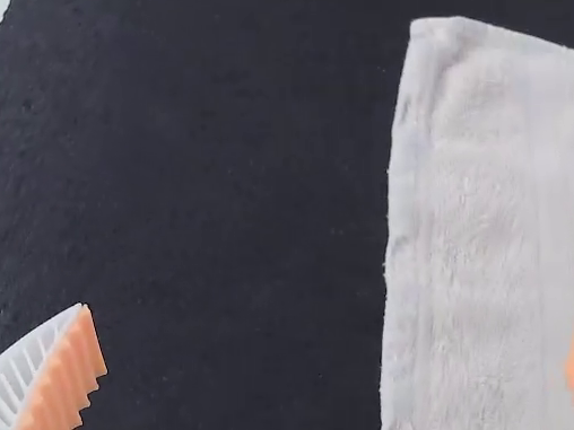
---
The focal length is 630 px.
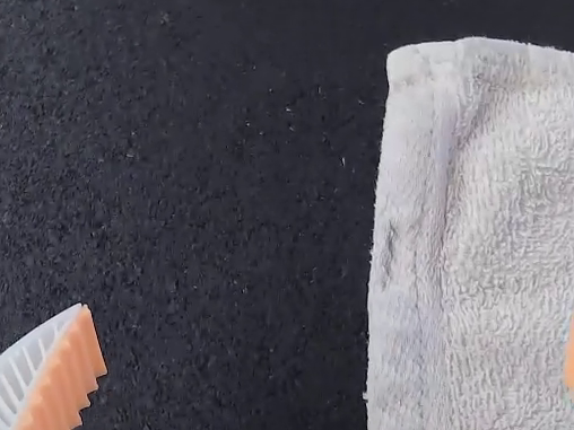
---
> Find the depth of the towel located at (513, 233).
15.0cm
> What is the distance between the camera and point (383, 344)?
14.3cm
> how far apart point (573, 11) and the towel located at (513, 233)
8.3cm
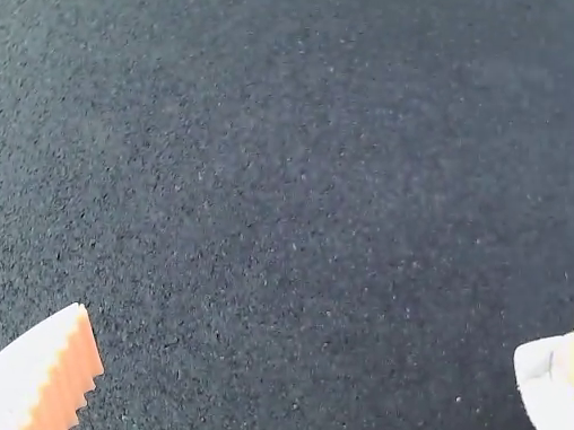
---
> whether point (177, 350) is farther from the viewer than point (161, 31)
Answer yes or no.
no
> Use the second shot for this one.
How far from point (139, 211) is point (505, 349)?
10.0cm
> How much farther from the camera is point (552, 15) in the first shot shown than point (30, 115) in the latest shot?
5.6cm
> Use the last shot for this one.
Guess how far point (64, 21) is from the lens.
28.5cm
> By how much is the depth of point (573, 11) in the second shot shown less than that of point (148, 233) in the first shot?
8.9cm
